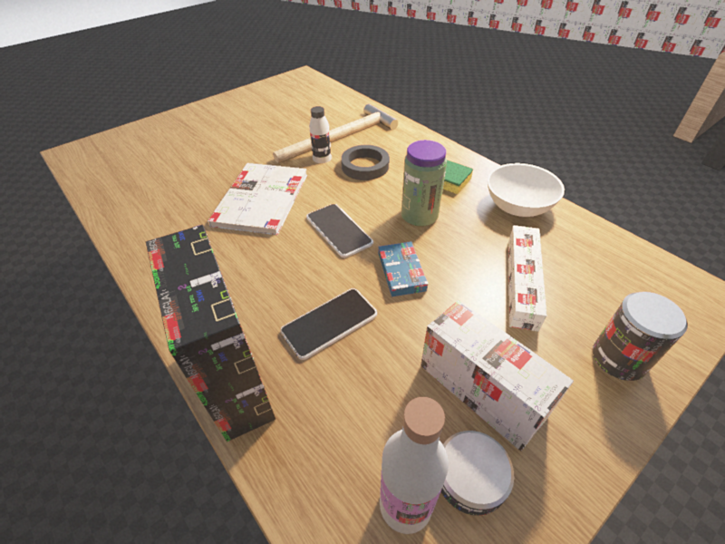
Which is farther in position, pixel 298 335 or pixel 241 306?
pixel 241 306

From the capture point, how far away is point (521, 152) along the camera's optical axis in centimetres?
230.2

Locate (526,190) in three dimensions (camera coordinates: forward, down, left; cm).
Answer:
(87.1, -16.7, -33.8)

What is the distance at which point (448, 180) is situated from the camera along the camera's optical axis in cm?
87.1

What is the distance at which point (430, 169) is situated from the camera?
0.718 meters

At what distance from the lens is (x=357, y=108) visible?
1.151m

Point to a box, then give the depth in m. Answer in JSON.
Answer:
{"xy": [207, 332], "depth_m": 0.395}

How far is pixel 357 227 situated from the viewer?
80.3 cm

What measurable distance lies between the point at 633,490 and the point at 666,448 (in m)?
0.182

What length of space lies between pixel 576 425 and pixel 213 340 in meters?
0.460

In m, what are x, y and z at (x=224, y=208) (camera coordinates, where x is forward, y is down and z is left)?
(0.834, -0.124, 0.272)

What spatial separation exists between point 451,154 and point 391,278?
0.437 m

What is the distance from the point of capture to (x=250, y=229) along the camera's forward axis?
0.809 metres

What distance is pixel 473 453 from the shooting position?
0.488 metres

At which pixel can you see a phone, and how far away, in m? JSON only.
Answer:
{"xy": [327, 324], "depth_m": 0.649}

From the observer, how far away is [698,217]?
6.280 feet

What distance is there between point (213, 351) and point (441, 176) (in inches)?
19.58

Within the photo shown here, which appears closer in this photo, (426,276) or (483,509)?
(483,509)

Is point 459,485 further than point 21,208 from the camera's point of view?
No

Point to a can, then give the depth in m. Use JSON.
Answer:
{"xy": [477, 473], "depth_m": 0.473}
